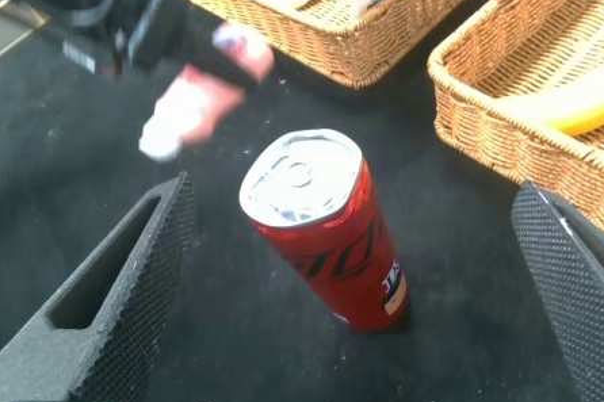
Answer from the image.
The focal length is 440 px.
Input: Tell me the distance from the viewpoint to the ribbed red can. (Unit: centimetres) Leave out the unit.
Output: 19.0
Input: Estimate the ribbed red can's real width, not how big it looks in the image. (Unit: centimetres) Leave out the unit.
Output: 5.2
